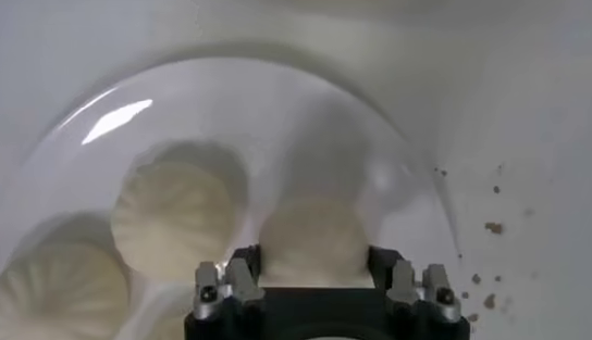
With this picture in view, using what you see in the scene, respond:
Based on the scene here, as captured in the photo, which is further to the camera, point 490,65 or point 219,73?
point 490,65

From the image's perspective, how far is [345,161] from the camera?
0.844ft

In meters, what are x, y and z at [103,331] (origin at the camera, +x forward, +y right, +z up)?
(0.212, -0.115, -0.097)

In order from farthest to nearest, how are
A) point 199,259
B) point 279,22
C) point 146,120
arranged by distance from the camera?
1. point 279,22
2. point 146,120
3. point 199,259

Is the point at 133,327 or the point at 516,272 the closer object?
the point at 133,327

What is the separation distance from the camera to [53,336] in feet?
0.639

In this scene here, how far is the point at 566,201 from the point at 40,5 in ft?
1.407

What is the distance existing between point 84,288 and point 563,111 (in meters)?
0.366

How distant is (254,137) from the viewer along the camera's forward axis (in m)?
0.254

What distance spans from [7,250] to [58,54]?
14.1 centimetres

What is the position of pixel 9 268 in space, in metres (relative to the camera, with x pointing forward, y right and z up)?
(0.206, -0.167, -0.058)

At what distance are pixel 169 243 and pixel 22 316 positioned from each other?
85 mm

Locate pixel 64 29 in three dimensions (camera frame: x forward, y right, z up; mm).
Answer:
(262, -171, 104)

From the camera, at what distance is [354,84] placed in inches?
10.74

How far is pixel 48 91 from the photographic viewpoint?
0.259 m

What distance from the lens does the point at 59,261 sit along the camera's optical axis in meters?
0.212

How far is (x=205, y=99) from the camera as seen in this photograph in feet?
0.799

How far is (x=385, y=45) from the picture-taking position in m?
0.276

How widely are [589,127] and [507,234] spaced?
4.34 inches

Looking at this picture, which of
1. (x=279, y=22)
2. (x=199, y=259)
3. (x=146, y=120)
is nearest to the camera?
(x=199, y=259)

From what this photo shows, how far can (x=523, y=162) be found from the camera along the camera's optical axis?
0.278 meters

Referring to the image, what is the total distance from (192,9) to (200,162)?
11.7cm

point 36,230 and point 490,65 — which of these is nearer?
point 36,230
